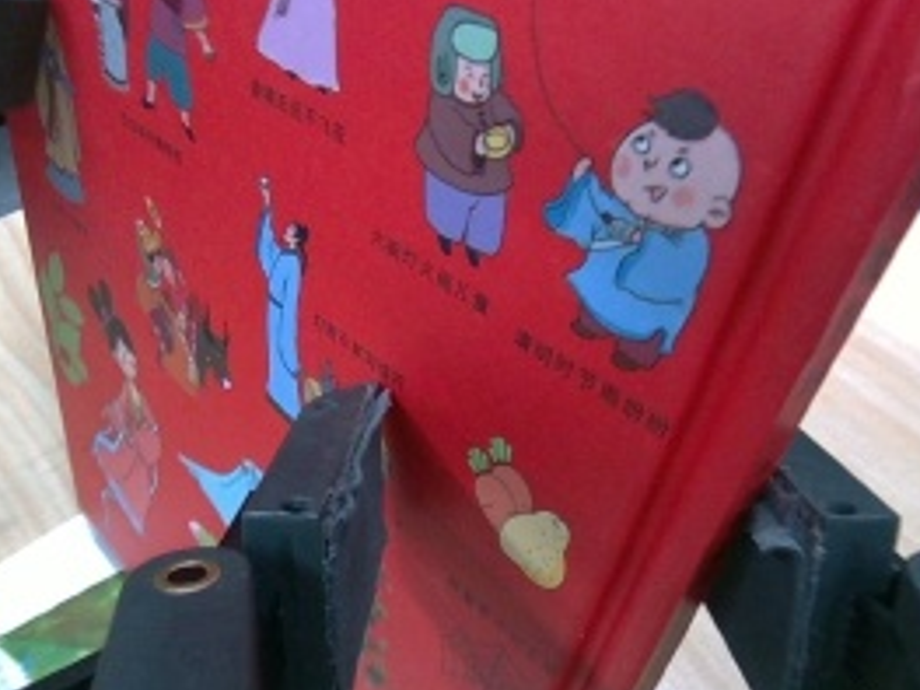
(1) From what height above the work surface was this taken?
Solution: Roughly 23.6 cm.
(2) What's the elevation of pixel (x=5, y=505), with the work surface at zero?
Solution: Roughly 0.0 cm.
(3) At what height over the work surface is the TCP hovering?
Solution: Roughly 14.3 cm.
